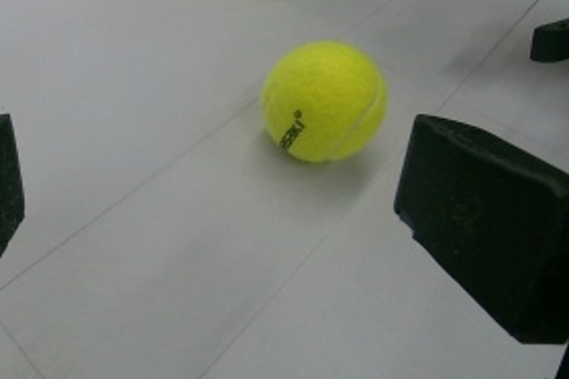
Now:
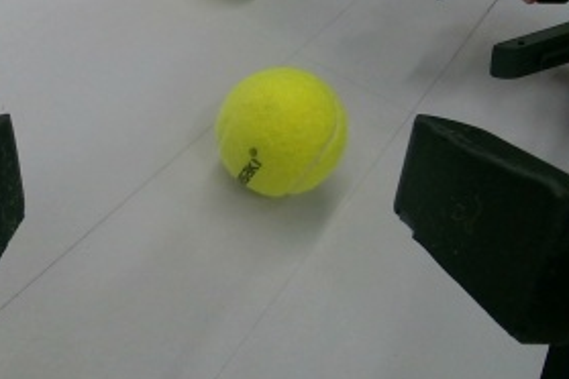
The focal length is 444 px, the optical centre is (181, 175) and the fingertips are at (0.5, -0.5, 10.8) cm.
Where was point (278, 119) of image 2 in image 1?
[322, 83]
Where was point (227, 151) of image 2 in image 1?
[272, 116]
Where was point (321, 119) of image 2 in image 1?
[362, 85]
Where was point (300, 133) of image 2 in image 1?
[343, 97]
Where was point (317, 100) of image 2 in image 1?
[359, 68]
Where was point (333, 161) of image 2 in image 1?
[372, 129]
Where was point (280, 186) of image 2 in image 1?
[320, 150]
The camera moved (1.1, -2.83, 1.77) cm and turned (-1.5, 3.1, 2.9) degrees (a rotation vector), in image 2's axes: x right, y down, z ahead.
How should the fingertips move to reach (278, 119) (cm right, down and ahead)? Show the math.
In image 1: (322, 83)
Lens distortion: small
Without the rotation = (322, 83) rotated by (1.5, -3.1, -2.9) degrees = (292, 66)
Shift in y = 66 − 119 = -53 px
Pixels from centre = 66 − 175 = -109 px
Depth = (focal length × move down − pixels from centre × move ahead) / shift = (444 × (-2.83) − (-109) × 1.77) / (-53) = (-1256.52 − (-192.93)) / (-53) = -1063.59 / (-53) = 20.1 cm
Right of the camera = (x − centre x) × depth / focal length = (278 − 181) × 20.1 / 444 = 4.4 cm
Down from the camera = (y − centre y) × depth / focal length = (119 − 175) × 20.1 / 444 = -2.5 cm
From the fingertips = (right, down, depth) − fingertips = (4.4, -2.5, 20.1) − (0.5, -0.5, 10.8) = (3.9, -2.0, 9.3) cm
Between the fingers? no
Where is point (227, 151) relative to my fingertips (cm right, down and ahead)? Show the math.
In image 1: (272, 116)
Lens distortion: small
Without the rotation = (272, 116) rotated by (1.5, -3.1, -2.9) degrees = (244, 101)
Shift in y = 101 − 151 = -50 px
Pixels from centre = 101 − 175 = -74 px
Depth = (focal length × move down − pixels from centre × move ahead) / shift = (444 × (-2.83) − (-74) × 1.77) / (-50) = (-1256.52 − (-130.98)) / (-50) = -1125.54 / (-50) = 22.5 cm
Right of the camera = (x − centre x) × depth / focal length = (227 − 181) × 22.5 / 444 = 2.3 cm
Down from the camera = (y − centre y) × depth / focal length = (151 − 175) × 22.5 / 444 = -1.2 cm
From the fingertips = (right, down, depth) − fingertips = (2.3, -1.2, 22.5) − (0.5, -0.5, 10.8) = (1.8, -0.7, 11.7) cm
Between the fingers? no
